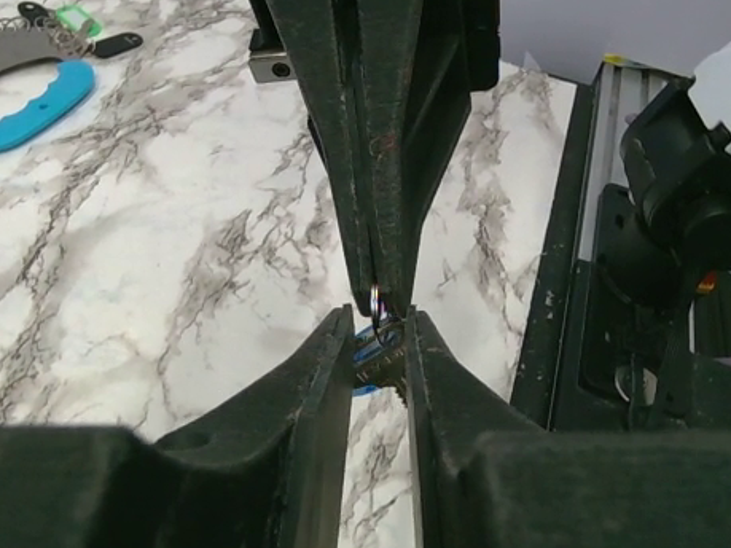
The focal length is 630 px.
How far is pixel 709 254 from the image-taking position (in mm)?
343

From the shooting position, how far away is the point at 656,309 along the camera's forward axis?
1.356ft

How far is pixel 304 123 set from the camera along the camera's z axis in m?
0.512

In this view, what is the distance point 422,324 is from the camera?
137mm

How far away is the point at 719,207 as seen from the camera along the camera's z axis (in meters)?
0.318

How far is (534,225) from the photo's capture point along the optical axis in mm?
472

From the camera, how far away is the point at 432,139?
170mm

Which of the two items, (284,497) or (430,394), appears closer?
(284,497)

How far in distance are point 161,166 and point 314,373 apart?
396mm

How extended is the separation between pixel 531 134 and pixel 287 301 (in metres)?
0.281

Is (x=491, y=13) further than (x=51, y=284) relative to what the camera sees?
No

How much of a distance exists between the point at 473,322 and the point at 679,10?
15.98 inches

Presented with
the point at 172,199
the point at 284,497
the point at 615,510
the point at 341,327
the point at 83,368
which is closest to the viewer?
the point at 615,510

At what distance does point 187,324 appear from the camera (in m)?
0.382

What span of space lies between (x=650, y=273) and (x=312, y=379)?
1.152 ft

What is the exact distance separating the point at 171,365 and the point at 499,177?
0.948ft

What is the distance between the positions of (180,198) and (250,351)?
135 millimetres

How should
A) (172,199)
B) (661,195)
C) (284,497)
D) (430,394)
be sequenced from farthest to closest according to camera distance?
(172,199), (661,195), (430,394), (284,497)

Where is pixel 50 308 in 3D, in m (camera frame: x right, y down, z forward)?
(-0.185, 0.020, 0.378)

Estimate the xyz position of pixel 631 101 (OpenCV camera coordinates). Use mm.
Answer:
(264, -172, 595)

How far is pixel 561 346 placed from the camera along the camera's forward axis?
0.407 metres

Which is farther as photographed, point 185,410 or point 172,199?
point 172,199

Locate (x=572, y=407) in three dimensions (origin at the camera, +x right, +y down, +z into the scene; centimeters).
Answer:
(12.8, 8.2, 38.0)
